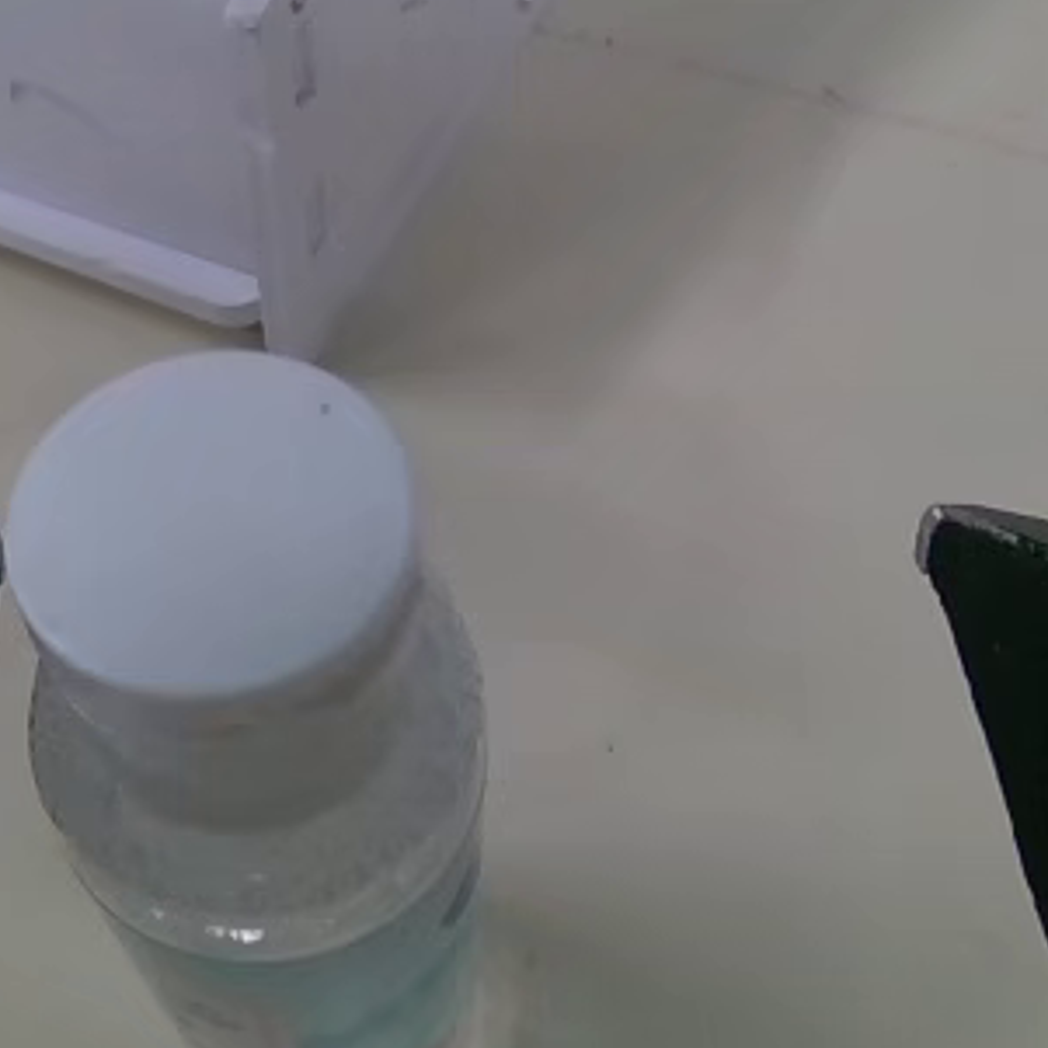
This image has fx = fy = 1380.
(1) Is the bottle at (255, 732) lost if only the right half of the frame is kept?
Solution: Yes
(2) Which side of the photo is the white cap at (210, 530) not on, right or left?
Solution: Right
